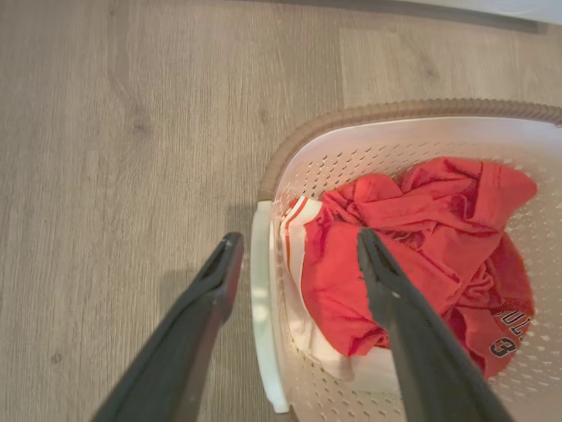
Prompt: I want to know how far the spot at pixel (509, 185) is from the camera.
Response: 25.5 centimetres.

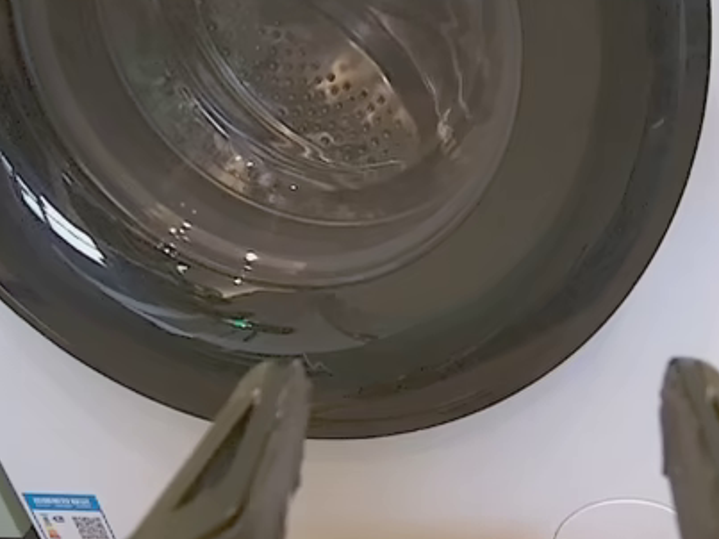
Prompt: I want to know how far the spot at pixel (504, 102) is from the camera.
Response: 49.1 centimetres.

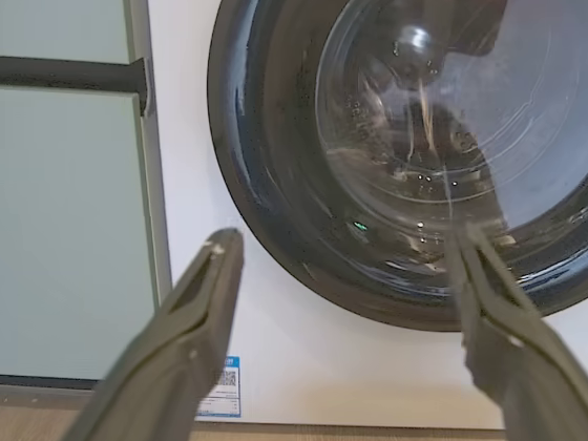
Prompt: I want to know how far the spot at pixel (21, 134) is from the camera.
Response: 53.7 centimetres.

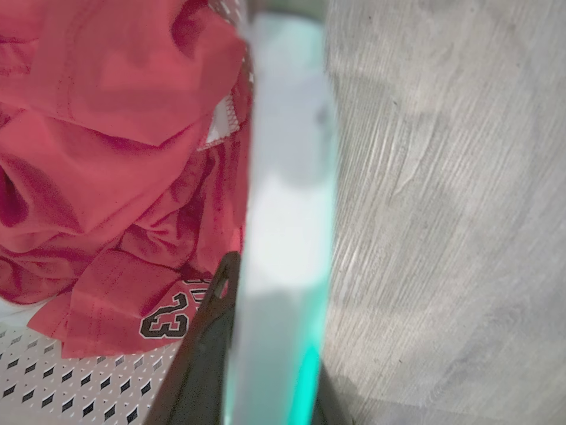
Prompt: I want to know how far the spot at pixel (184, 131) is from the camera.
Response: 14.1 centimetres.

